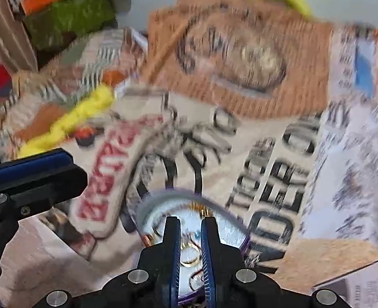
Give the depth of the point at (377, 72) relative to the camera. 438 mm.
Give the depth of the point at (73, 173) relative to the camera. 124 mm.
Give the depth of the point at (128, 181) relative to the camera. 282 mm.
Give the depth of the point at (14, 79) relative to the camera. 836 mm.
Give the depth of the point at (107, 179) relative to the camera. 286 mm.
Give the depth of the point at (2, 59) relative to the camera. 1319 mm.
